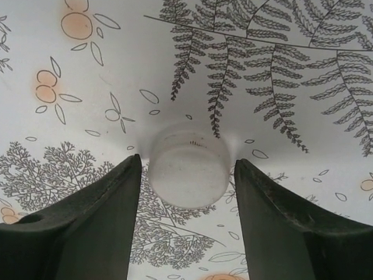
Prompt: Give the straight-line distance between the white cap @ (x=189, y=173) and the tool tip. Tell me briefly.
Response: The gap from the gripper tips to the white cap @ (x=189, y=173) is around 1.2 cm.

